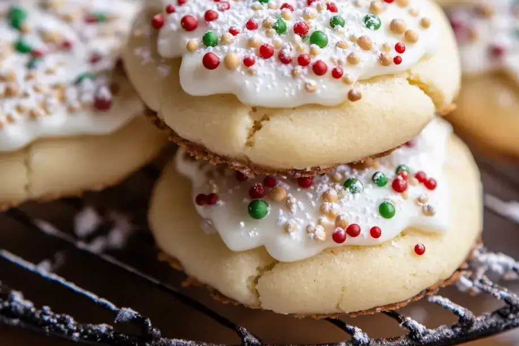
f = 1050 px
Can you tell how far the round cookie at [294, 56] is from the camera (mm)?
195
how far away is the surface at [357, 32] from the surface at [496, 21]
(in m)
0.07
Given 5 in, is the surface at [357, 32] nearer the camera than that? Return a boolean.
false
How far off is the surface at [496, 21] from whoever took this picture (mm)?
259
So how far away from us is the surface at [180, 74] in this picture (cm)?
20
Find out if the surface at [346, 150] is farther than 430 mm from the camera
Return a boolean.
false
